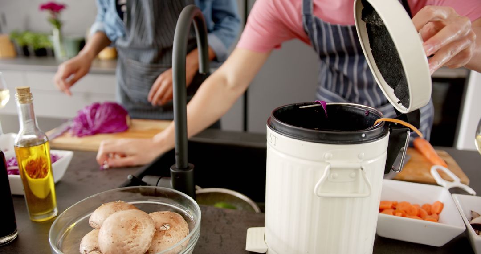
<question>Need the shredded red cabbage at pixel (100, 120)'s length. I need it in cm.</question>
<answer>16.7 cm</answer>
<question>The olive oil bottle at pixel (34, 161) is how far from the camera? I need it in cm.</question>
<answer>78.6 cm</answer>
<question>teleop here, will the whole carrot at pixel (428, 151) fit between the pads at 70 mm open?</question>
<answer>yes</answer>
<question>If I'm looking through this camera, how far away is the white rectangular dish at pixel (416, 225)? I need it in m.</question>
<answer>0.739 m</answer>
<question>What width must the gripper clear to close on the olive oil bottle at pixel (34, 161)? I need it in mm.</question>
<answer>53 mm</answer>
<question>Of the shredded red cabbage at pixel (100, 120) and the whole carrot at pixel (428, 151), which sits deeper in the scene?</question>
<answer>the shredded red cabbage</answer>
